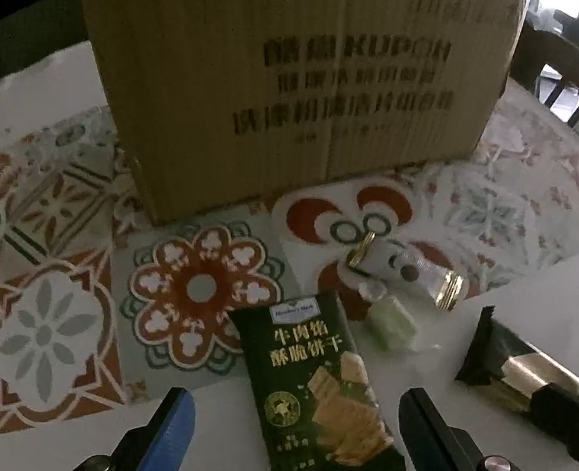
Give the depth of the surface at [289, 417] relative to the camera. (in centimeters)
The camera is 12.4 centimeters from the surface at [289, 417].
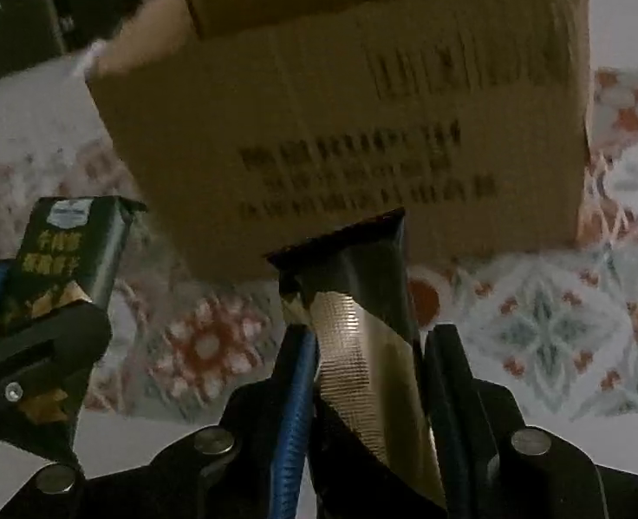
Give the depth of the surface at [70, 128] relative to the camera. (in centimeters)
The camera is 56.7 centimeters from the surface at [70, 128].
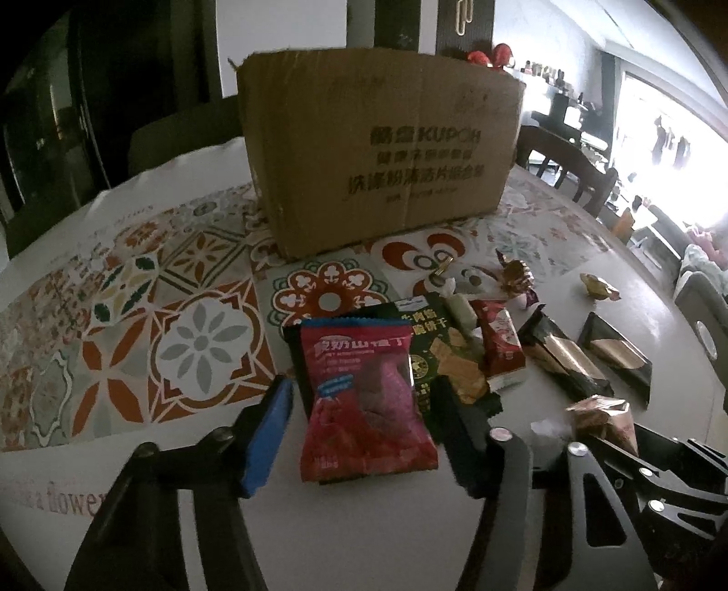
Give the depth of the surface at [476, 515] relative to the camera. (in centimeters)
The camera is 9.8 centimeters from the surface at [476, 515].
